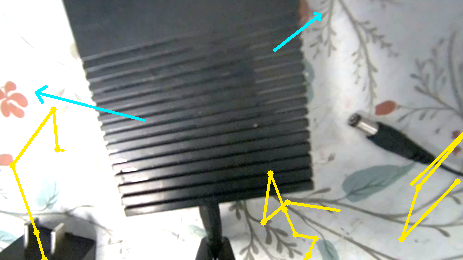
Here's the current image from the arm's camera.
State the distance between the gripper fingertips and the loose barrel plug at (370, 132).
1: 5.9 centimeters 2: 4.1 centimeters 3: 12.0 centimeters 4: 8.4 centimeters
4: 8.4 centimeters

